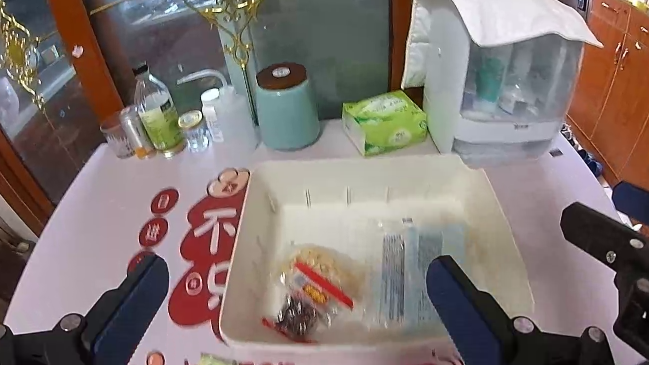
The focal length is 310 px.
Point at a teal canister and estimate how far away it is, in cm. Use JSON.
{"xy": [286, 112], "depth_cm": 50.3}
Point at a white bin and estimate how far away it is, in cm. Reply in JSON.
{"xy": [376, 172], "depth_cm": 40.3}
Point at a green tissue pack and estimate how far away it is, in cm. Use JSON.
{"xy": [383, 122], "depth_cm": 48.8}
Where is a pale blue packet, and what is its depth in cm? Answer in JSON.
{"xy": [411, 277], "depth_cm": 30.5}
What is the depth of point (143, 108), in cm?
53.1
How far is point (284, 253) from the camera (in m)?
0.404
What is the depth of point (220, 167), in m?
0.550
